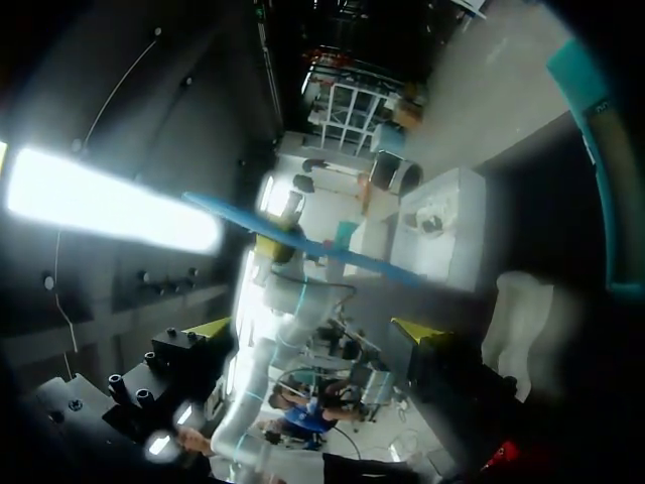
The point at <423, 286> is less than 10 in from camera, true? -> no
How much distance separates the camera from the point at <483, 307>? Answer in a sentence. -> Its depth is about 13.6 in.
what is distance of the point at <358, 118> to the camera
Answer in a sentence. -> The point at <358, 118> sits about 142.7 in away.
